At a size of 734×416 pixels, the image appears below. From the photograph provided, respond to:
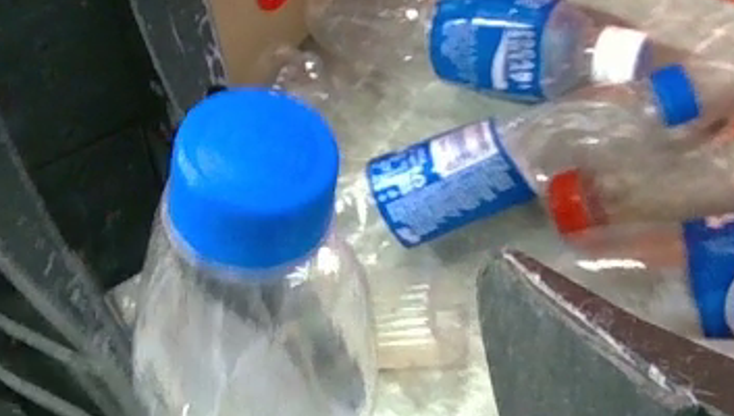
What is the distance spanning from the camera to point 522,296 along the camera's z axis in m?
0.130

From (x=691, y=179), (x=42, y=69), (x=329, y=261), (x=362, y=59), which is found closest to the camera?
(x=329, y=261)

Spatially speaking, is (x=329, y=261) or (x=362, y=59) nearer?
(x=329, y=261)

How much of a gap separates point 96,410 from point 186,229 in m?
0.084

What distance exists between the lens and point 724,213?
1.429 ft

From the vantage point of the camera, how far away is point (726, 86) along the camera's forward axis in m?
0.497

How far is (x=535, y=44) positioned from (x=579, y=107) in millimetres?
42

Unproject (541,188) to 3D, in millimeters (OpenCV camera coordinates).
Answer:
(90, -11, 490)

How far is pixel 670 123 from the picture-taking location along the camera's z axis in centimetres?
46.4

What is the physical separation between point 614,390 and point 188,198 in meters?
0.078

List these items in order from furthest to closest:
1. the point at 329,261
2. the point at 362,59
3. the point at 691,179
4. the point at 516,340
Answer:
the point at 362,59
the point at 691,179
the point at 329,261
the point at 516,340

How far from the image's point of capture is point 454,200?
1.607 ft

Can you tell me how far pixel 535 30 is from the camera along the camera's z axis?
1.631 feet

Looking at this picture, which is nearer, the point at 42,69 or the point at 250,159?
the point at 250,159

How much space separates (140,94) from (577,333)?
14.6cm

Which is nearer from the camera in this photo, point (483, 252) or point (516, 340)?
point (516, 340)

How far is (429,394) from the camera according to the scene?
1.648 ft

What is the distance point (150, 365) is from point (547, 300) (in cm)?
9.4

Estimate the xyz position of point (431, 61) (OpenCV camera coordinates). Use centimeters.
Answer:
(3.7, -8.9, 54.7)

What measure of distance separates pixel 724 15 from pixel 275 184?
1.422 feet

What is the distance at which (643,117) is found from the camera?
0.473m

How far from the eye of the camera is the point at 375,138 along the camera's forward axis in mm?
585

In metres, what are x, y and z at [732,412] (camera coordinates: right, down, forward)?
(0.031, 0.017, 0.083)
